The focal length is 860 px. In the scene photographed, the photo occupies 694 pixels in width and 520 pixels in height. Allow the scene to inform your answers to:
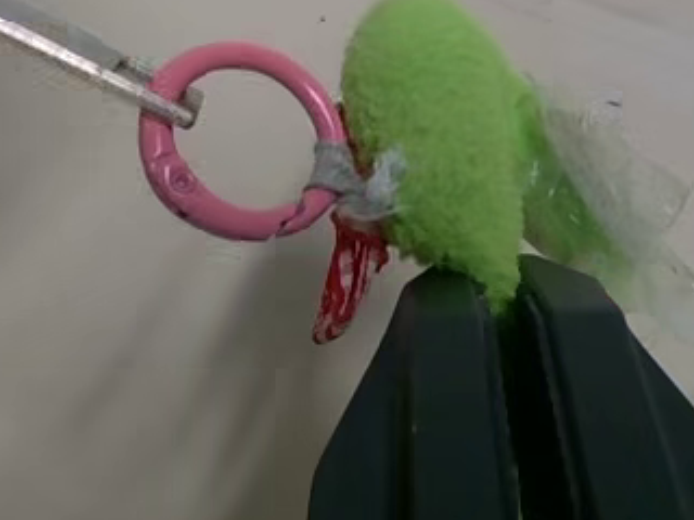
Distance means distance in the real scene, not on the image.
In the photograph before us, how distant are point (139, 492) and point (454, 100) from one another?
0.301 feet

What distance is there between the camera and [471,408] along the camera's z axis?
0.069 m

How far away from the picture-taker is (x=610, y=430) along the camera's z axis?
0.067 meters

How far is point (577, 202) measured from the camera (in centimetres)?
11.0

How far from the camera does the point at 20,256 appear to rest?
17.6cm

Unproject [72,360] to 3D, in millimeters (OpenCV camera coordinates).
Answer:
(-51, 18, 166)

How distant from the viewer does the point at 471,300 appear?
0.082 metres

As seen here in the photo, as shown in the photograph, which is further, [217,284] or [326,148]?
[217,284]

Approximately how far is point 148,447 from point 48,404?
0.019 m

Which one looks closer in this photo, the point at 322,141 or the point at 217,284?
the point at 322,141

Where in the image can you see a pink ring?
(237,141)

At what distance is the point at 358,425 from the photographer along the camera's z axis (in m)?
0.073

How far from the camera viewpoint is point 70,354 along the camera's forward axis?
0.546ft

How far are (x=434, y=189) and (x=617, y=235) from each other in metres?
0.030

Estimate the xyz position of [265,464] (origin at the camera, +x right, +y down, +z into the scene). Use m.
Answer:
(-0.015, 0.037, 0.162)

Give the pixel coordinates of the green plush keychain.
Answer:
(445,165)

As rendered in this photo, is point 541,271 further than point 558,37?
No

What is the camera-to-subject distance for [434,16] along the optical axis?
106mm

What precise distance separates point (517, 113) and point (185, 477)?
89mm
